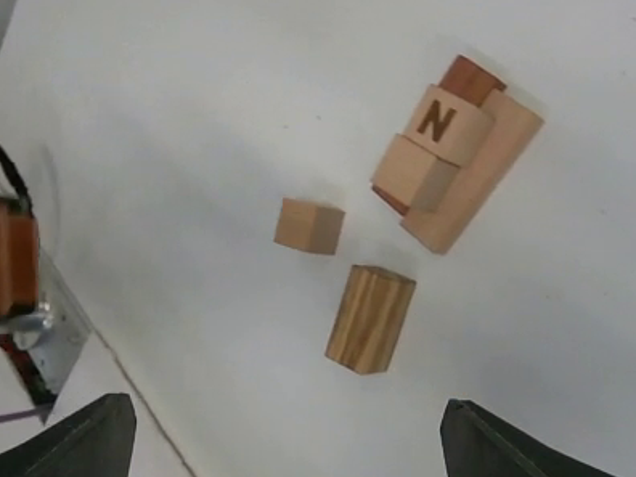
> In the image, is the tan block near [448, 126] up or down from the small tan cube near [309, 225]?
up
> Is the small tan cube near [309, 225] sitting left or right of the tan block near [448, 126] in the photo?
left
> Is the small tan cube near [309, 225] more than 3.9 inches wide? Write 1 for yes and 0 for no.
0
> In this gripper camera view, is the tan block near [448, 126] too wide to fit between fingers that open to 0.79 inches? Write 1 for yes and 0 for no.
1
